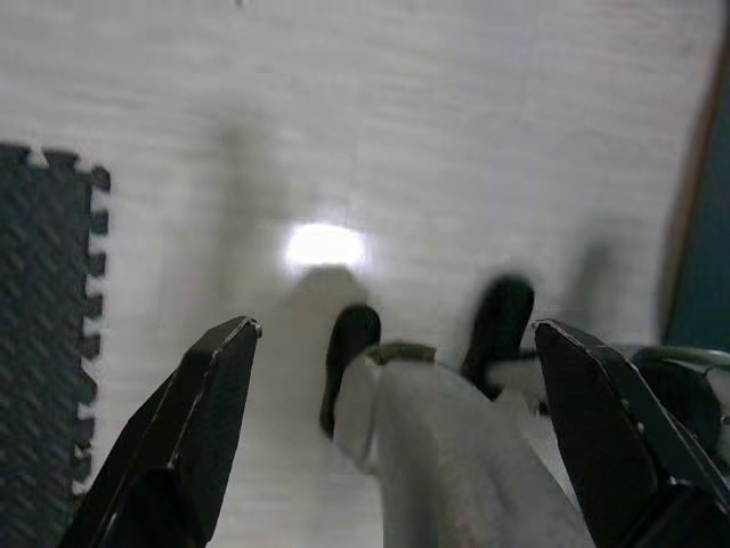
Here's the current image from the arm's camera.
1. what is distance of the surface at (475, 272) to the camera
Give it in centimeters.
Around 65.2 cm.
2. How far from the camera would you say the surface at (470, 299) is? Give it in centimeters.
Around 65.6 cm.
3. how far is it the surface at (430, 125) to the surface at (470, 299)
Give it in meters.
Around 0.245 m.
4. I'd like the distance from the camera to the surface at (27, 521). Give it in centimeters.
Around 58.5 cm.
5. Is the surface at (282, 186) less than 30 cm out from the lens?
No.
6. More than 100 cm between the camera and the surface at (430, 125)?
No.
